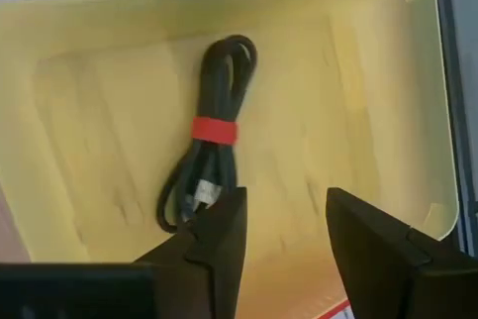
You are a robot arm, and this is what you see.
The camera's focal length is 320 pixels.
1. Gripper needs to go left or right to reach the yellow tray at [374, 72]?
right
2. In the approach direction, what's the distance between the fingertips and the yellow tray at [374, 72]?
approx. 17.7 centimetres
3. Looking through the wrist camera, do I go up or down to face the yellow tray at [374, 72] head-on?
up
